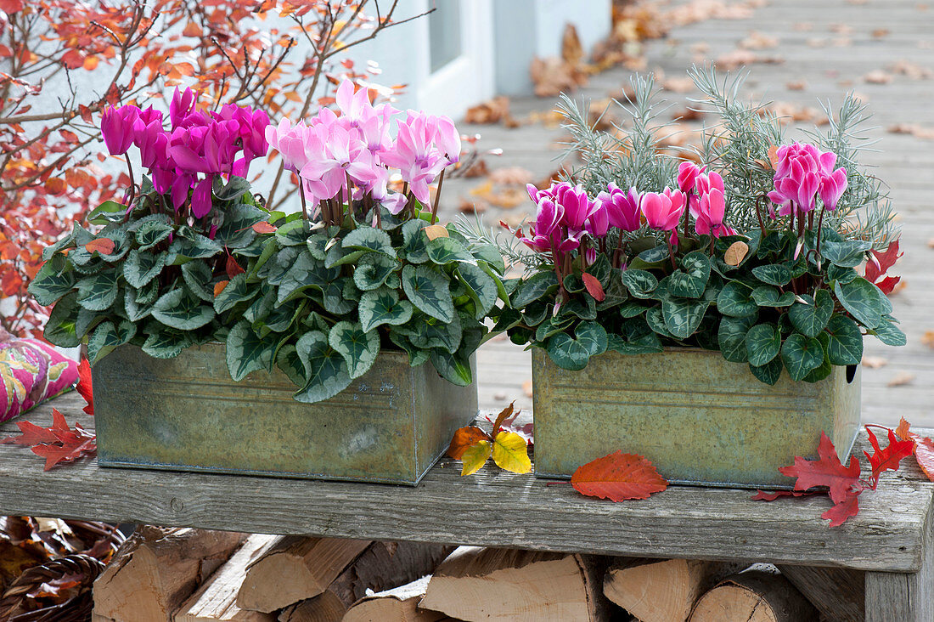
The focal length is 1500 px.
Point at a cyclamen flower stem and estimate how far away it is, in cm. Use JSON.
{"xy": [437, 197], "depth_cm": 148.6}
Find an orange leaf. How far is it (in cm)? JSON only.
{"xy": [618, 478], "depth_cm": 143.9}
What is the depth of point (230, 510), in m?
1.493
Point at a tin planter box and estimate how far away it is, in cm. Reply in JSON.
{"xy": [272, 419], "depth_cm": 148.4}
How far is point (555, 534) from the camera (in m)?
1.432
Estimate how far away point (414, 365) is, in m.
1.406
